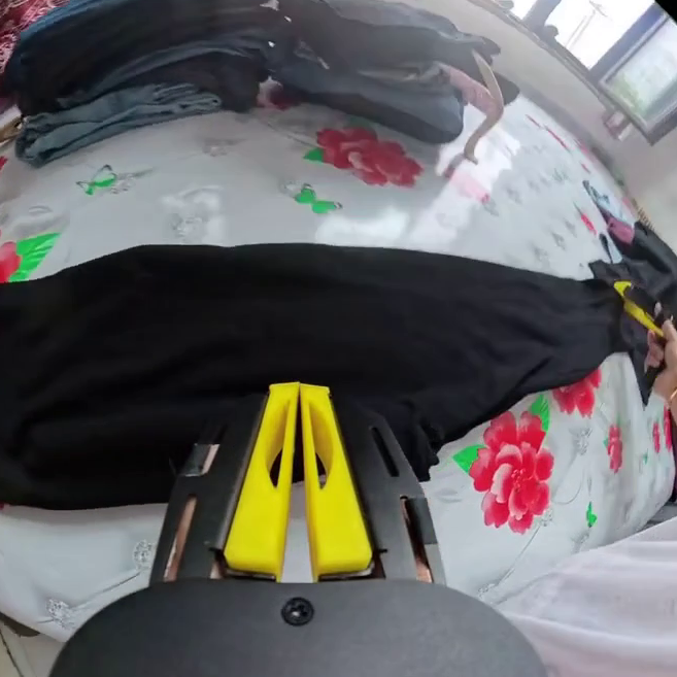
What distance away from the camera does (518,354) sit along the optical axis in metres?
0.336

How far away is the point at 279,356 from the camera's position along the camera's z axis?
9.54 inches

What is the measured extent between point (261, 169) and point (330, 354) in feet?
0.894

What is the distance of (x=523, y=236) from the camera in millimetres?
468

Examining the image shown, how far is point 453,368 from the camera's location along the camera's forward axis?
29.5 centimetres

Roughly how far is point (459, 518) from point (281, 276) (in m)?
0.303

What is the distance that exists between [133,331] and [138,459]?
0.111m

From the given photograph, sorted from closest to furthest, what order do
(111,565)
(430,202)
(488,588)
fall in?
1. (111,565)
2. (488,588)
3. (430,202)

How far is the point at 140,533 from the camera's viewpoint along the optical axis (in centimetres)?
16.8

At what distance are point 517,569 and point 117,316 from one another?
1.703 ft

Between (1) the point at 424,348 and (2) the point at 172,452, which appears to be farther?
(1) the point at 424,348

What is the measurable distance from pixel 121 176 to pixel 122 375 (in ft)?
0.941

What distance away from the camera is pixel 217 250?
10.04 inches

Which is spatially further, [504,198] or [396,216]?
[504,198]

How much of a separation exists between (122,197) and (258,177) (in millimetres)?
174

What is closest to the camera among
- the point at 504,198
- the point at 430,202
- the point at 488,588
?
the point at 488,588

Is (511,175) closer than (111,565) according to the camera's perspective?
No

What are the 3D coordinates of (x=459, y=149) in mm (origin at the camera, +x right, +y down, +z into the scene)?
(258, -401, 525)

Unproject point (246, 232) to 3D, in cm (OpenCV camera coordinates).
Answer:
(-9.8, -12.0, 30.2)

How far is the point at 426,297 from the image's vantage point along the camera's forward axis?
31.8 cm

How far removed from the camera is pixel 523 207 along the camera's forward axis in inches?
20.41

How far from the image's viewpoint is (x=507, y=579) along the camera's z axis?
0.235 metres

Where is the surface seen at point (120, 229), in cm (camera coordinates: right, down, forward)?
(-24.1, -13.6, 26.1)
